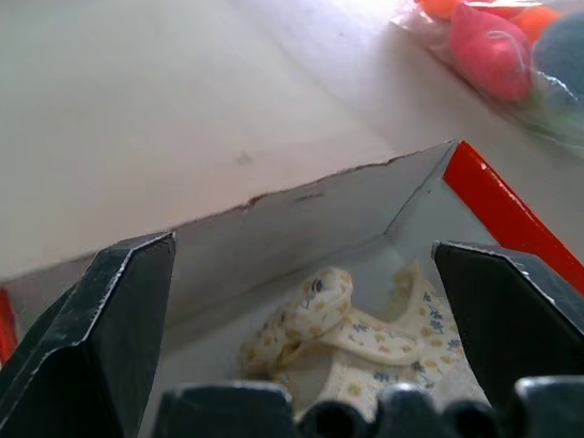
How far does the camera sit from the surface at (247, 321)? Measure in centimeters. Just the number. 18
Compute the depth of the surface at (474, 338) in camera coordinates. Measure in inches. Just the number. 3
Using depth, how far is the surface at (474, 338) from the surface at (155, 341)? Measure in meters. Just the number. 0.06
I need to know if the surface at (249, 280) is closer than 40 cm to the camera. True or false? true
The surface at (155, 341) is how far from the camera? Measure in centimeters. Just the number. 8
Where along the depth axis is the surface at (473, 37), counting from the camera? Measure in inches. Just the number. 12
